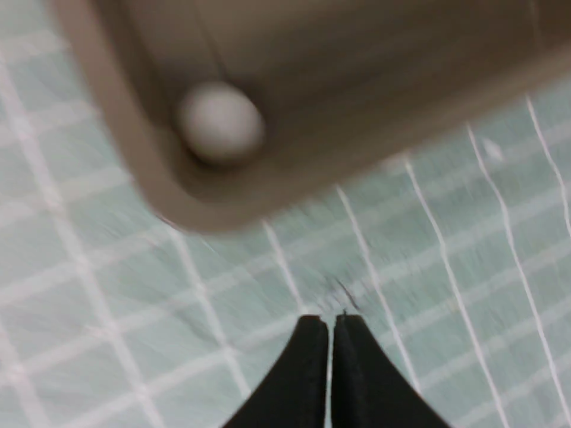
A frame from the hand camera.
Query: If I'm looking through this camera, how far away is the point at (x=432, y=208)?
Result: Approx. 32 centimetres
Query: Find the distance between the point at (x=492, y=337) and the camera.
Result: Approx. 33 centimetres
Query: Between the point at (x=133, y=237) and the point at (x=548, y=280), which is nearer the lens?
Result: The point at (x=133, y=237)
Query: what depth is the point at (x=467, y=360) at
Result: Approx. 32 centimetres
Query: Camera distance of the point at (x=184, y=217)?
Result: Approx. 18 centimetres
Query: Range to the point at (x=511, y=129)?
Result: Approx. 33 centimetres
